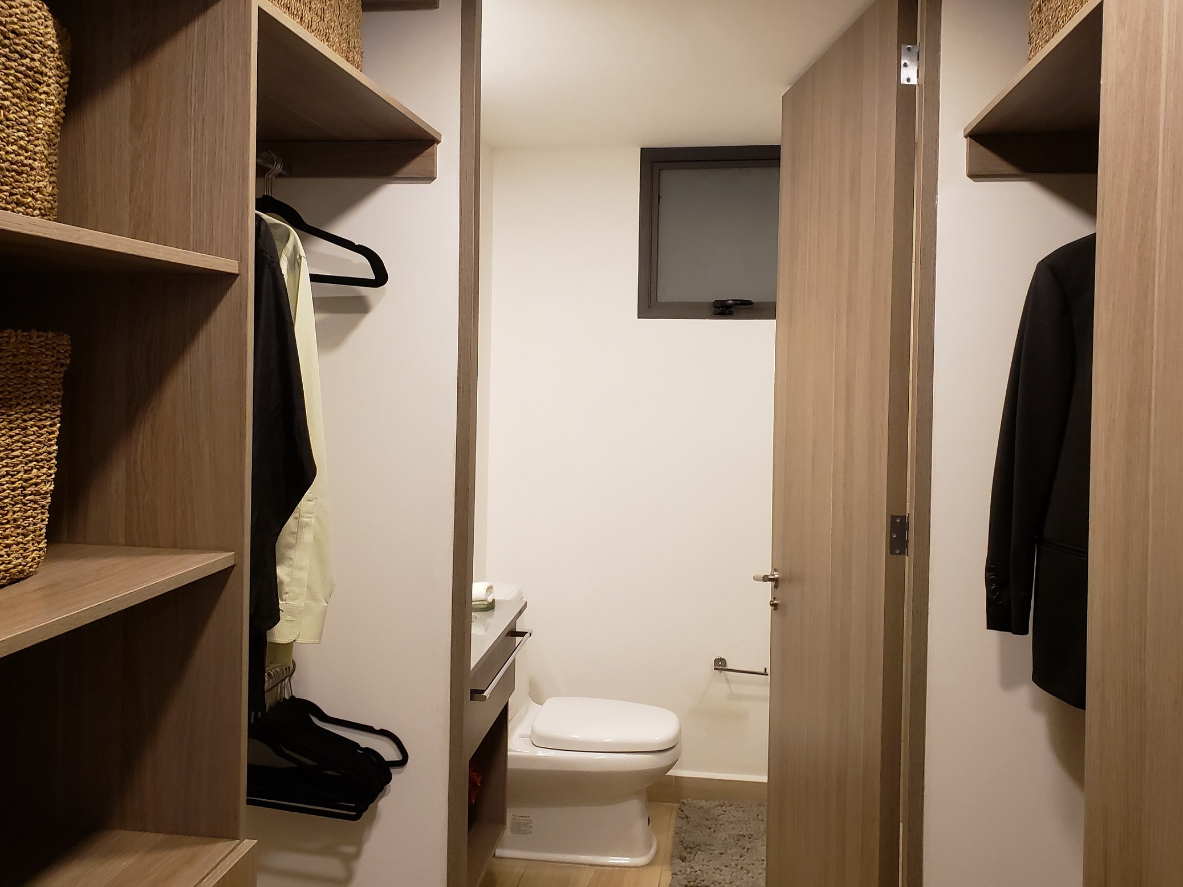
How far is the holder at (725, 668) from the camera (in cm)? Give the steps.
Endpoints: (712, 661), (769, 674)
Real span ≈ 20.3 cm
Span in pixels = √((769 − 712)² + (674 − 661)²) = 58 px
Focal length ≈ 980 px
Depth = focal length × real span ÷ span in pixels = 980 × 20.3 ÷ 58 = 343.0 cm
